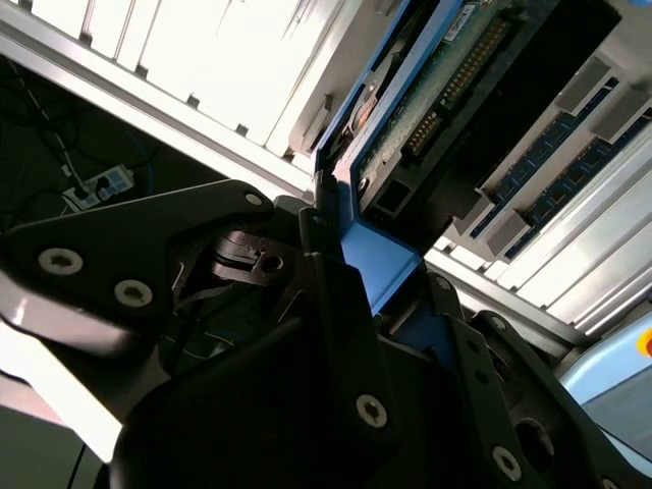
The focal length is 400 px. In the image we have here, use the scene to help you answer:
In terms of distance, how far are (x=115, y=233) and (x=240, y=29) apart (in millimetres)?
237

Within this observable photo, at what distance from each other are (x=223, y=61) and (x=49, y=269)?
0.252 meters

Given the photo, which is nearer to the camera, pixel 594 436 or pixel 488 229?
pixel 594 436

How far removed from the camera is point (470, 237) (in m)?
0.310

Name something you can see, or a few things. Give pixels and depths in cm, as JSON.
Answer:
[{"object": "white power strip", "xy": [102, 184], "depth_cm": 119.5}, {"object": "dark floor", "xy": [50, 122], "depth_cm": 111.9}]

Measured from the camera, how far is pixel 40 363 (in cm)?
6.4

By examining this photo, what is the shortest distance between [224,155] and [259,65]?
7.3cm

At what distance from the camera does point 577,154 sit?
299 millimetres

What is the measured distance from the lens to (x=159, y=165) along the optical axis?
3.878 ft

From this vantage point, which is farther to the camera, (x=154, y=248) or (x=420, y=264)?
(x=420, y=264)

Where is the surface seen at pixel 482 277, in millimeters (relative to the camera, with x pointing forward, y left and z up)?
(366, -144, -32)

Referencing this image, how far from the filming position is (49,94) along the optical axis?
42.54 inches

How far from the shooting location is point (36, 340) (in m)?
0.063

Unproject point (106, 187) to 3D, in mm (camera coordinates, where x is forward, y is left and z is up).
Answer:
(1200, 655, 163)

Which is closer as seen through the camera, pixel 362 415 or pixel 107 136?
pixel 362 415

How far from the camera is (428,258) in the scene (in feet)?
1.169

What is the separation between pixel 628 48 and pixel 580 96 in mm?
43

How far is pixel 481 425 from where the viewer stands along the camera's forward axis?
0.242 feet
